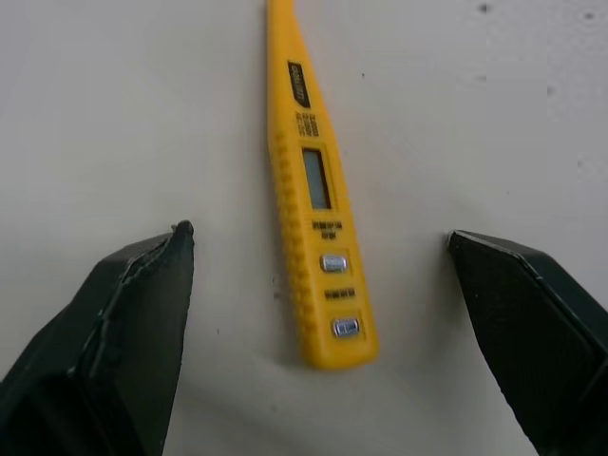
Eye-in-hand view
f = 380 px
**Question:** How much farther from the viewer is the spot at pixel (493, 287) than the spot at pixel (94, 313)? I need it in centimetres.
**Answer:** 2.1 centimetres

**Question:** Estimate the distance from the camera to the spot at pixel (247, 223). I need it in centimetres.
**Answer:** 10.6 centimetres

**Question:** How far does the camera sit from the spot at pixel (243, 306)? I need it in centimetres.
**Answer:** 10.0 centimetres

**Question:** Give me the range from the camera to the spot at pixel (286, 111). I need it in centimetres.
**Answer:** 10.3 centimetres

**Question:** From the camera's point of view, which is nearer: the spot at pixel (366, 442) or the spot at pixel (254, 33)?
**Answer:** the spot at pixel (366, 442)

